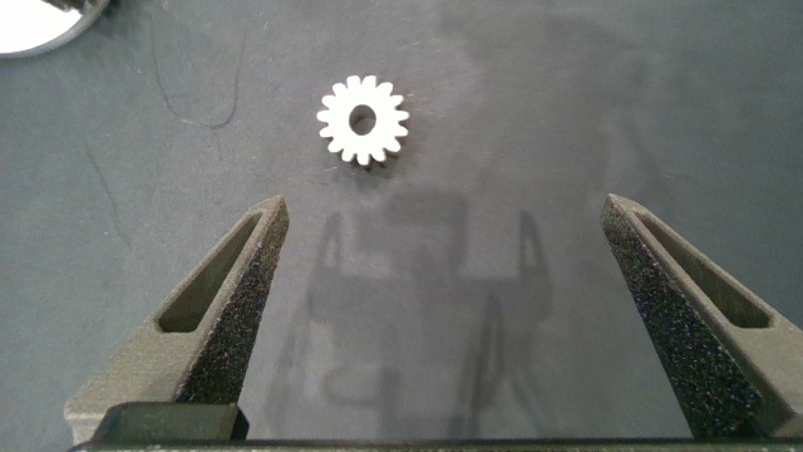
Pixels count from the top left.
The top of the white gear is 0.025 meters above the table.
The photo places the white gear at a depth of 0.194 meters.
